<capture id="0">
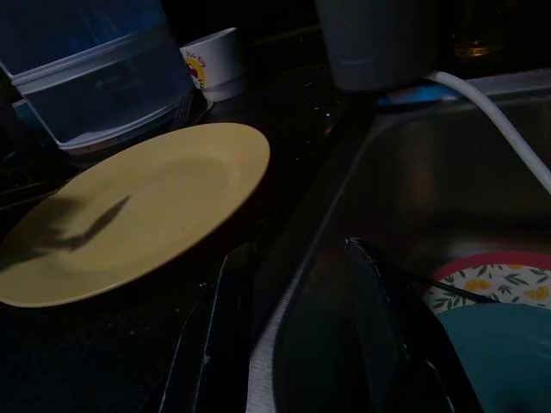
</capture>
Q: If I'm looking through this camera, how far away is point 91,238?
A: The z-distance from the camera to point 91,238 is 25.5 centimetres.
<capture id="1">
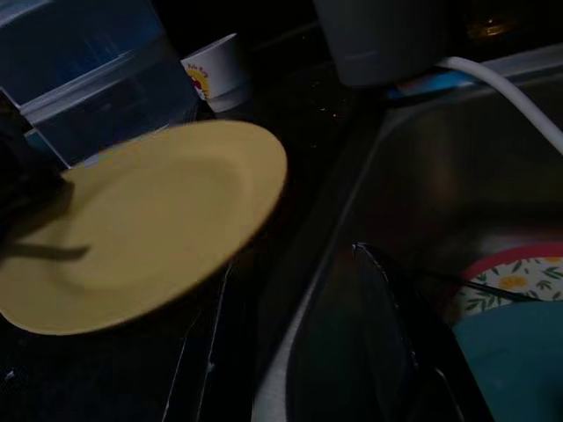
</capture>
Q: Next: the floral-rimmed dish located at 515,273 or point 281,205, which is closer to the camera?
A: Comparing how far the floral-rimmed dish located at 515,273 and point 281,205 are from the camera, the nearer is point 281,205.
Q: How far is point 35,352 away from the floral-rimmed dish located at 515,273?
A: Measured in 3D, the distance from point 35,352 to the floral-rimmed dish located at 515,273 is 39.4 centimetres.
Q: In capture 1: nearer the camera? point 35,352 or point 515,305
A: Looking at point 35,352 and point 515,305, what sits nearer the lens is point 35,352.
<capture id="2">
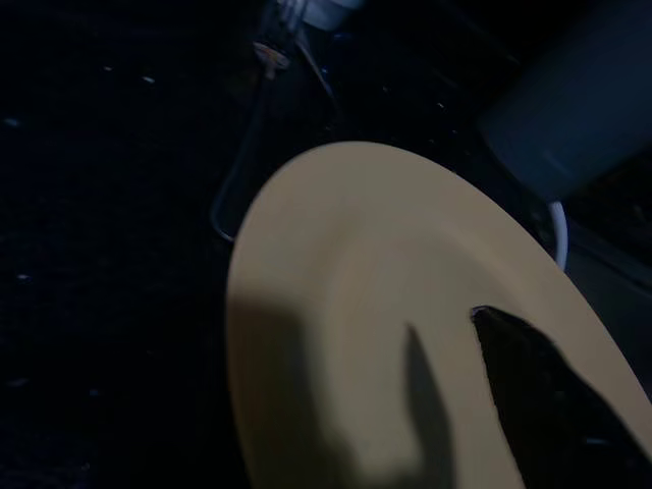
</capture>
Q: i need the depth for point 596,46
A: The distance from the camera to point 596,46 is 28.6 centimetres.
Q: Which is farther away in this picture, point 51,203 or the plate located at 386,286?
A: Of the pair point 51,203 and the plate located at 386,286, the one farther out is the plate located at 386,286.
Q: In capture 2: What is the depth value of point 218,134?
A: From where the picture was taken, point 218,134 is about 16.9 centimetres away.
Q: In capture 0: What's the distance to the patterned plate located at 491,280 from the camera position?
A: The distance from the camera to the patterned plate located at 491,280 is 36.0 centimetres.
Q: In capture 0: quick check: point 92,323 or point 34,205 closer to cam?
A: Of point 92,323 and point 34,205, nearest the camera position is point 92,323.
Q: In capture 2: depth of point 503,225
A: The estimated depth of point 503,225 from the camera is 22.5 centimetres.
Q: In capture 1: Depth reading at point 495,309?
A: Point 495,309 has a depth from the camera of 30.9 centimetres.
